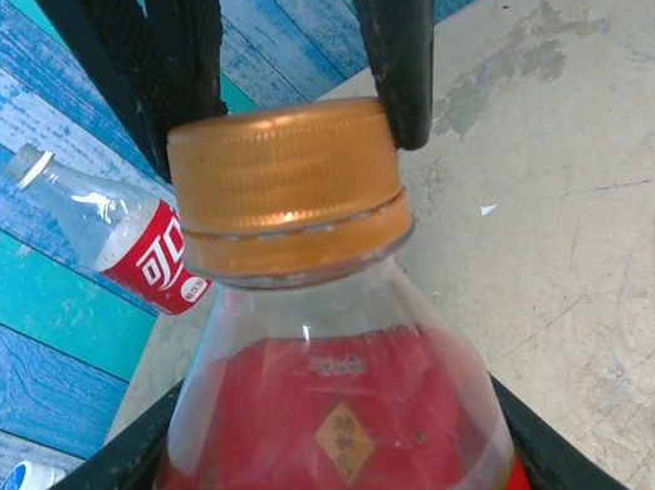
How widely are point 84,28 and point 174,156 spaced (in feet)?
0.066

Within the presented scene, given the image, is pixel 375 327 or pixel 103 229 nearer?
pixel 375 327

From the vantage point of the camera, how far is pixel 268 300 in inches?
2.56

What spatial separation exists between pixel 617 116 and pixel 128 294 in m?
0.592

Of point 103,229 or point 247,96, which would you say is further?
point 247,96

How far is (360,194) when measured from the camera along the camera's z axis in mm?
59

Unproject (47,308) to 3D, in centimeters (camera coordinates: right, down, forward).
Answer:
(-33.0, 7.5, 58.0)

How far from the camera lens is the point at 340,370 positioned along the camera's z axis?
0.063 meters

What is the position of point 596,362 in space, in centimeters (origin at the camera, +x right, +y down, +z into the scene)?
(14.2, 6.2, 25.9)

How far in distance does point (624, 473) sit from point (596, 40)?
1.100ft

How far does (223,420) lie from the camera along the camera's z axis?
0.216ft

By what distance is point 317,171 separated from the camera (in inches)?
2.21

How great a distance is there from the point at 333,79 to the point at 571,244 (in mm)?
556

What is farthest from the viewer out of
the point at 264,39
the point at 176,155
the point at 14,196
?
the point at 264,39

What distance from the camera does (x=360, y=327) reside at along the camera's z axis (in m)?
0.065

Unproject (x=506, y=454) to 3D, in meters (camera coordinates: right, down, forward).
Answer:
(0.025, 0.030, 0.070)

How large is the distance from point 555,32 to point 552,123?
4.90 inches

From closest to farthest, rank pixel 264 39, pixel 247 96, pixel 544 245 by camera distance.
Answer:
1. pixel 544 245
2. pixel 264 39
3. pixel 247 96

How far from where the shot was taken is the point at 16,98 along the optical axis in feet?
2.055

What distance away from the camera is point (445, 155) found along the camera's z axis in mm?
446

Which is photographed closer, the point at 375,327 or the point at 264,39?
the point at 375,327

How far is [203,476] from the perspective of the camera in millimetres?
64

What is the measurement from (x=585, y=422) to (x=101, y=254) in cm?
30.9
